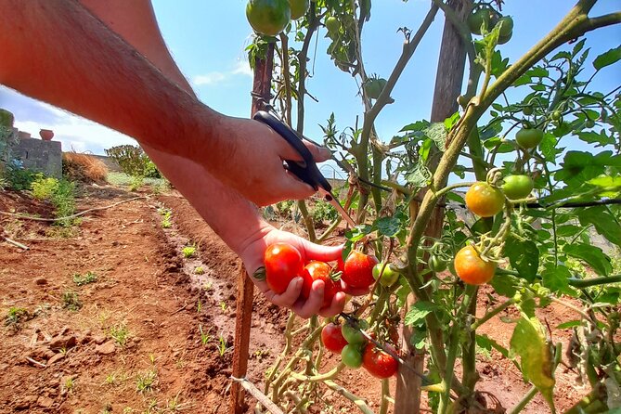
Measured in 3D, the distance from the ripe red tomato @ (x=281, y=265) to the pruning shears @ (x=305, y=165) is 12.2 centimetres.
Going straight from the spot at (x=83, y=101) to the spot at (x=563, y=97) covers 46.5 centimetres.
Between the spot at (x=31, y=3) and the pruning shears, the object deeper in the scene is the pruning shears.
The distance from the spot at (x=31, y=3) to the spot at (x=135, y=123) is 12.7 centimetres.
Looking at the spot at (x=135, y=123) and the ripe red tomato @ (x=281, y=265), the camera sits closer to the spot at (x=135, y=123).
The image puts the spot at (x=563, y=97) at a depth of 49.8 centimetres.
